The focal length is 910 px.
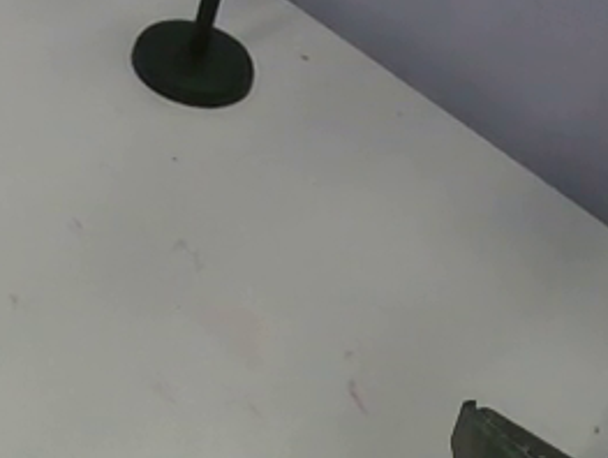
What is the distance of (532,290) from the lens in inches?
29.53

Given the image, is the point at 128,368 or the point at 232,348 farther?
the point at 232,348

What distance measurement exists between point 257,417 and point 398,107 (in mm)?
398

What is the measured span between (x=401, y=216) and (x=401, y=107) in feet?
0.501

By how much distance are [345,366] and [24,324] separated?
0.727 ft

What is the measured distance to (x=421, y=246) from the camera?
0.747 meters

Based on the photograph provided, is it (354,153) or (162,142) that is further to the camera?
(354,153)

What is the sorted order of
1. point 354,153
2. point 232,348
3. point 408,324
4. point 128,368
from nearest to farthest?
point 128,368 → point 232,348 → point 408,324 → point 354,153

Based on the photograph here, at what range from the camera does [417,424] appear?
0.615 metres

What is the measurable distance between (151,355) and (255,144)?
249 millimetres

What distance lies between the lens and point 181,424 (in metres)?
0.558

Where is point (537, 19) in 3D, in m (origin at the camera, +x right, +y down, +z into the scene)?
(0.209, -0.186, 0.853)

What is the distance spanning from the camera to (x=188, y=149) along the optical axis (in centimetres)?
74.5

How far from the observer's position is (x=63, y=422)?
53.3cm

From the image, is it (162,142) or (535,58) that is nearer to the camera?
(162,142)

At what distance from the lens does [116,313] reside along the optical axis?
1.986ft

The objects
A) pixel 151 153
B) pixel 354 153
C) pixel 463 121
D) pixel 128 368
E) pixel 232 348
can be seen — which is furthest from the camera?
pixel 463 121

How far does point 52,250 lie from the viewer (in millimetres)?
627

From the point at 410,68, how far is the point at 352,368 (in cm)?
41.4

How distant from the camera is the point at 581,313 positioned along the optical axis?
750 millimetres

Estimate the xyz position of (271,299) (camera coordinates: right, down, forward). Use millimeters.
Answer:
(-24, 52, 657)

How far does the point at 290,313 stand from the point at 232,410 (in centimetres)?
10.0

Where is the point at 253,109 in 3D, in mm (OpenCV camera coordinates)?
(-46, -103, 809)
